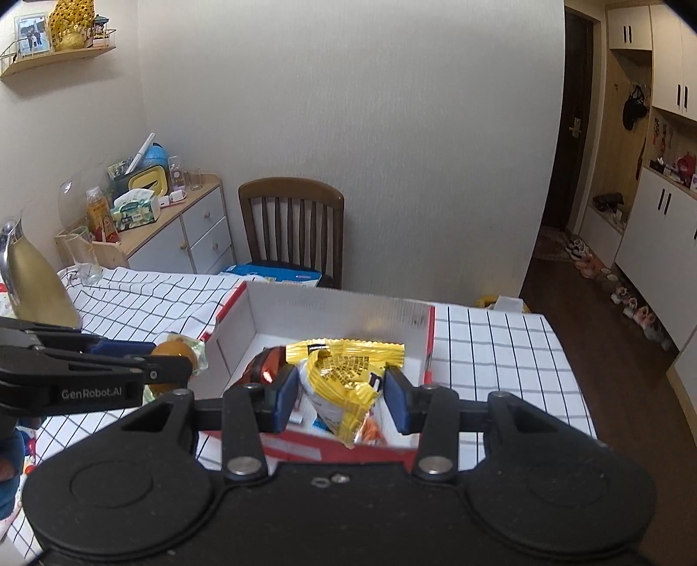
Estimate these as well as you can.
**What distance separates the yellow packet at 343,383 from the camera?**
about 13.2 cm

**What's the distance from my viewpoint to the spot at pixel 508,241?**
about 115.6 cm

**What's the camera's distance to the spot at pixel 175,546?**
about 3.4 cm

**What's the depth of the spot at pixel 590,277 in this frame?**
about 194.6 cm

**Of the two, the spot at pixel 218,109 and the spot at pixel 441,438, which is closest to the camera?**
the spot at pixel 441,438

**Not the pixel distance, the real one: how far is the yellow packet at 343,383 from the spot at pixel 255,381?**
about 26.2 cm

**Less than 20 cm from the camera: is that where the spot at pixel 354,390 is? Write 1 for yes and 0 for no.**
1

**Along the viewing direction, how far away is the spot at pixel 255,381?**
about 36.5 cm

